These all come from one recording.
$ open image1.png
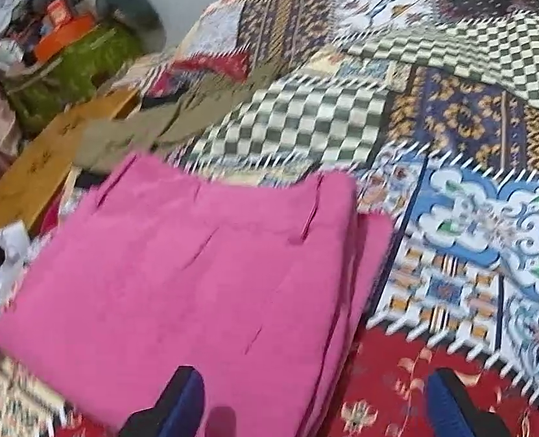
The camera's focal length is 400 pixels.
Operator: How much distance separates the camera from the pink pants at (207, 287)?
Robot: 190 mm.
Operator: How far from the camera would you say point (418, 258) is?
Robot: 215 mm.
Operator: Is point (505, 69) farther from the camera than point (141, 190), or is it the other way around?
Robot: Point (505, 69).
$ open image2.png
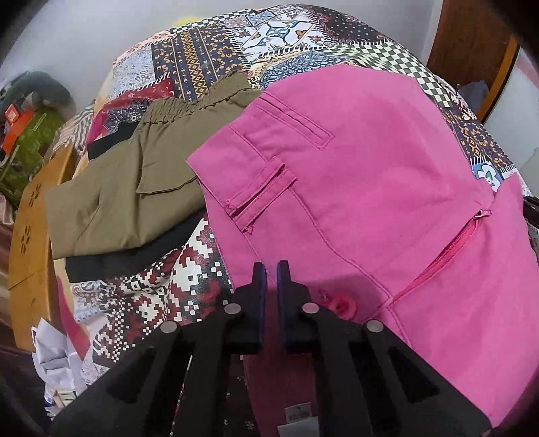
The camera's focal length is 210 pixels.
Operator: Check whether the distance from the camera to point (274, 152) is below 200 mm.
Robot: Yes.
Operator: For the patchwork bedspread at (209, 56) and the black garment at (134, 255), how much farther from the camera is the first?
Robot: 150 mm.
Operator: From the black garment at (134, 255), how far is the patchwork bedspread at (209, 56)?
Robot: 400 mm.
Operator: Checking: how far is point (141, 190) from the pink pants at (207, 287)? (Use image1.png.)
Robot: 105 mm.
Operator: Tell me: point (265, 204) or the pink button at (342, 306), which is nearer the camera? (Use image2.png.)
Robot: The pink button at (342, 306).
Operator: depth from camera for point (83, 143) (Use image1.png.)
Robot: 593 mm.
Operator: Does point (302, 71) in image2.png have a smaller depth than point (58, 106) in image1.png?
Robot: Yes.
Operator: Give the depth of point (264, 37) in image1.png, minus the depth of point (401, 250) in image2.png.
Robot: 620 mm.
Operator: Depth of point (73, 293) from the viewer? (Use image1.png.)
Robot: 208 mm.
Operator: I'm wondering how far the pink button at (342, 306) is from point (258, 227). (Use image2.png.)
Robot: 61 mm.
